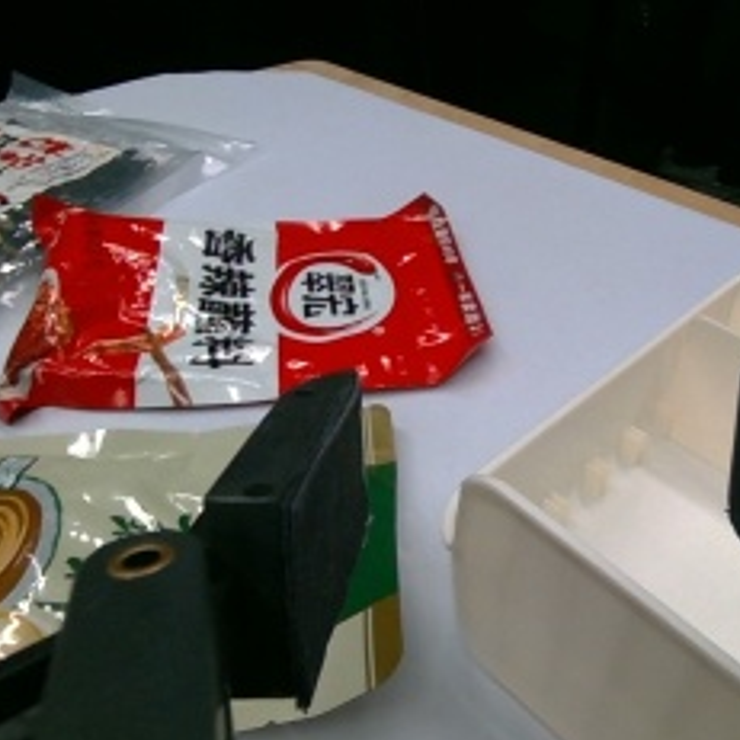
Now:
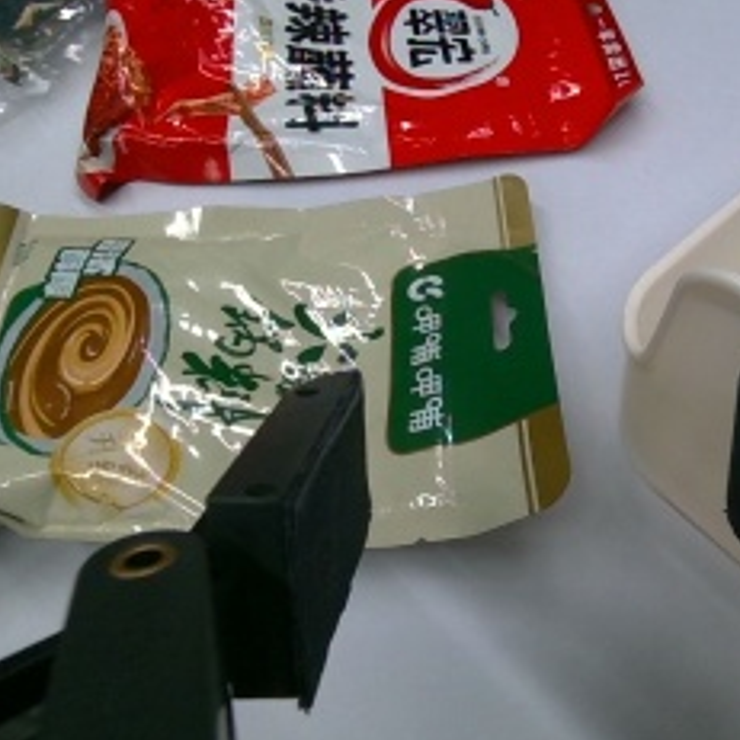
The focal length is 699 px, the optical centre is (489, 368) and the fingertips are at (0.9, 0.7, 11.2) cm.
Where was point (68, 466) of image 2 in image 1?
out of view
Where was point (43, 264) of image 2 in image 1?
out of view
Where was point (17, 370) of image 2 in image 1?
out of view
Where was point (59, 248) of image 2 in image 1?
out of view
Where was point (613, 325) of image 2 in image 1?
[439, 523]
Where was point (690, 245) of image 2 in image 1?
[504, 458]
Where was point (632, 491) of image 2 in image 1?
[466, 675]
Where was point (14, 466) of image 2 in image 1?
out of view
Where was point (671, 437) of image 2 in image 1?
[482, 614]
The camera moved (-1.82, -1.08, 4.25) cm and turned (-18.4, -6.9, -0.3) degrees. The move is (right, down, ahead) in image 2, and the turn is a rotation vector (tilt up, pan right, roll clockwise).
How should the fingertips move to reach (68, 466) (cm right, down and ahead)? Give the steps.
In image 1: out of view, so can't triangulate
Depth ≈ 17.2 cm
Right of the camera = (x - centre x) · depth / focal length = (68 - 489) · 17.2 / 699 = -10.4 cm
Down from the camera = (y - centre y) · depth / focal length = (466 - 368) · 17.2 / 699 = 2.4 cm
Offset = (right, down, depth) - fingertips = (-10.4, 2.4, 17.2) - (0.9, 0.7, 11.2) = (-11.3, 1.7, 6.0) cm
Between the fingers? no
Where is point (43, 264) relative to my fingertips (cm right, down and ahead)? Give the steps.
In image 1: out of view, so can't triangulate
Depth ≈ 21.7 cm
Right of the camera ≈ -14.0 cm
Down from the camera ≈ -3.3 cm
Offset = (right, down, depth) - fingertips = (-14.0, -3.3, 21.7) - (0.9, 0.7, 11.2) = (-14.9, -4.0, 10.5) cm
Between the fingers? no
